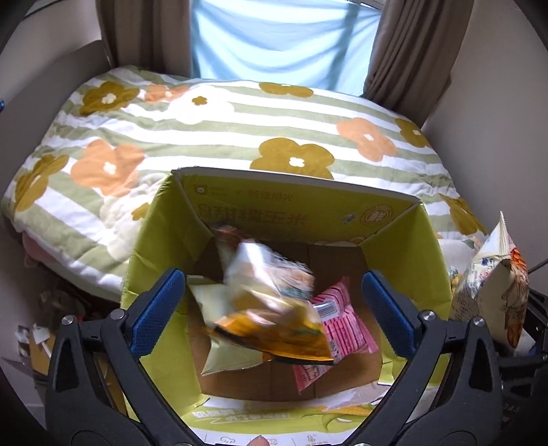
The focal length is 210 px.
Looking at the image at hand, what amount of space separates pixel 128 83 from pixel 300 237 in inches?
44.32

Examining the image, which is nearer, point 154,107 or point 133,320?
point 133,320

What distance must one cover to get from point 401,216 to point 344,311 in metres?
0.15

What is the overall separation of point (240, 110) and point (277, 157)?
299 mm

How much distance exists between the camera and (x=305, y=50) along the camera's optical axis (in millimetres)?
1012

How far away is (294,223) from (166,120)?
2.365 ft

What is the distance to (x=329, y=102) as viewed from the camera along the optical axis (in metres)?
0.91

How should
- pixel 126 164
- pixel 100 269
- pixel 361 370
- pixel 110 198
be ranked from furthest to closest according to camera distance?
pixel 126 164
pixel 110 198
pixel 100 269
pixel 361 370

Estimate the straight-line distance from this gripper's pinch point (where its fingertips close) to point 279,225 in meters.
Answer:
0.14

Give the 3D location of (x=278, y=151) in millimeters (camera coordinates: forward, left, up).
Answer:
(681, -18, 191)

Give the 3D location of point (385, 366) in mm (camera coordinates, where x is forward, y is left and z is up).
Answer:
(205, -159, -221)

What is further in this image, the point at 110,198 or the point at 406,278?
the point at 110,198

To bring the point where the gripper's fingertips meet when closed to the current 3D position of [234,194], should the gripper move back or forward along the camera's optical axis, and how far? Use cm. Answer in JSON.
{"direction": "forward", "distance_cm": 9.2}

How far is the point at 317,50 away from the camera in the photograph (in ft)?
3.29

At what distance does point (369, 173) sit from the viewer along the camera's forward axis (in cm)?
70.6

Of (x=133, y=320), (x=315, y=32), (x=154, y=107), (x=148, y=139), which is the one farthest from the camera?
(x=315, y=32)

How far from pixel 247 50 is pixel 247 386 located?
1.44 m

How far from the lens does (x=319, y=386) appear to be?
191 mm

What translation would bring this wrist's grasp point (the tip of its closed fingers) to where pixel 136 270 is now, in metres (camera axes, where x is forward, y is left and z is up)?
(0.008, 0.110, -0.014)

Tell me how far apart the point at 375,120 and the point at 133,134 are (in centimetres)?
108.5

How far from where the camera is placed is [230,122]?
2.415 feet

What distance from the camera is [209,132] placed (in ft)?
2.28

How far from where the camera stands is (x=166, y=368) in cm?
13.3

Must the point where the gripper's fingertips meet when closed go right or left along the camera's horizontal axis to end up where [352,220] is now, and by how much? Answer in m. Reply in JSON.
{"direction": "right", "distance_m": 0.103}

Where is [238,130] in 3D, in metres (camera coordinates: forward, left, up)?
(0.718, 0.126, 0.285)

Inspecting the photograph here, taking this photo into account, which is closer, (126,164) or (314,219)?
(314,219)

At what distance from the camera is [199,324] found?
0.22m
